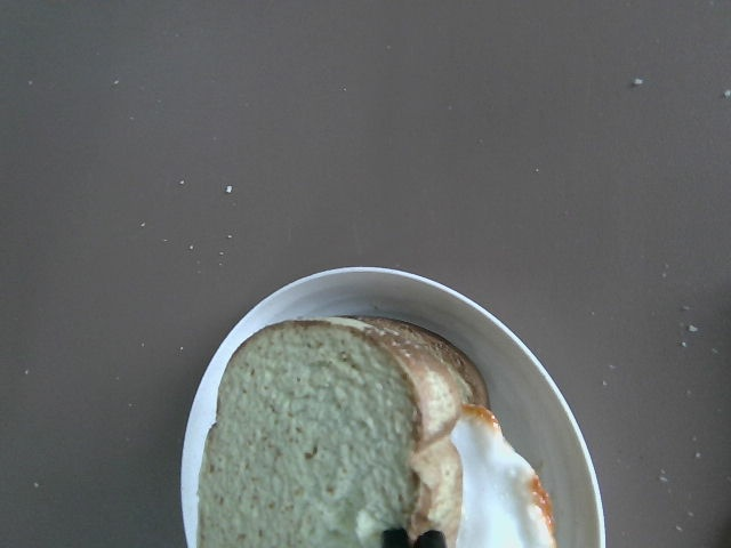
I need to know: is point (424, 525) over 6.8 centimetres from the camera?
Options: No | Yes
Yes

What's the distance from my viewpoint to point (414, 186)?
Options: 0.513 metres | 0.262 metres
0.262 metres

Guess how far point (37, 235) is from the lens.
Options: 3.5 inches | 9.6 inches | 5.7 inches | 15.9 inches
15.9 inches

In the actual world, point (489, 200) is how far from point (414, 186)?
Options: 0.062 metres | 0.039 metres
0.039 metres

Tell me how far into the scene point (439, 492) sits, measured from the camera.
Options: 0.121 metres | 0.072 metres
0.121 metres

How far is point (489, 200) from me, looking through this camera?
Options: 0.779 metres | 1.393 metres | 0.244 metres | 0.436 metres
0.244 metres

